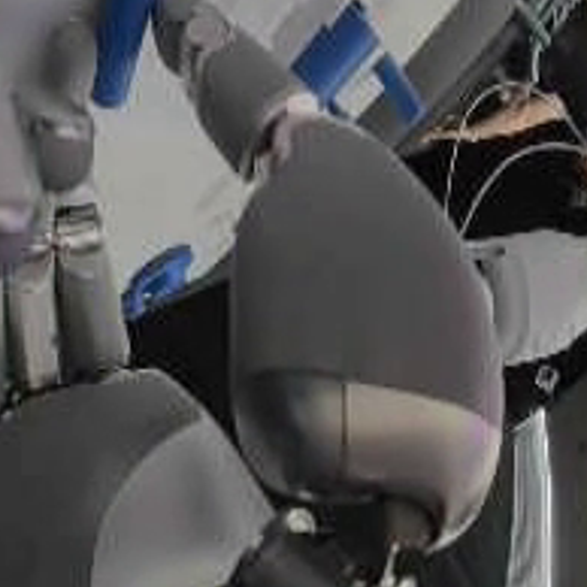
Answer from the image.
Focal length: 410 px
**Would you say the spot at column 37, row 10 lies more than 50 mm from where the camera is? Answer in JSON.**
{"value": true}

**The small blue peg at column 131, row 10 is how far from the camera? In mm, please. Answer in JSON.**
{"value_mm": 95}

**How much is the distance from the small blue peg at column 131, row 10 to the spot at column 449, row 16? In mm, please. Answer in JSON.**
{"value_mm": 366}

